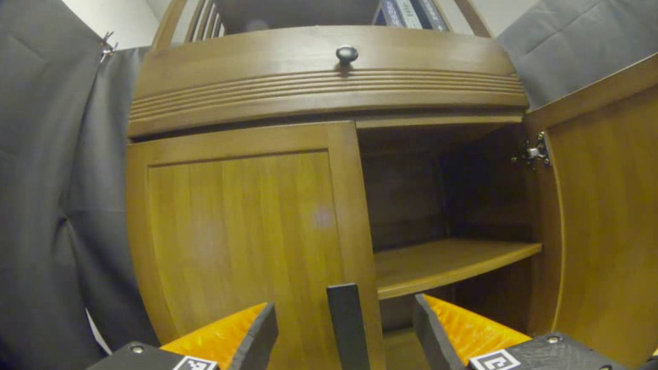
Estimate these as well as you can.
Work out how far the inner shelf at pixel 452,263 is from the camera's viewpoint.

Approximately 0.36m.

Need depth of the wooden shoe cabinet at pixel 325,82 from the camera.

Its depth is about 0.31m.

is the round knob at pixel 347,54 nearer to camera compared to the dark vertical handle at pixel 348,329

Nope

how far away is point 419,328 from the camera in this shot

Looks like 0.13m.

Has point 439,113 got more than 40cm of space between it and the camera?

Nope

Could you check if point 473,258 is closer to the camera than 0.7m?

Yep

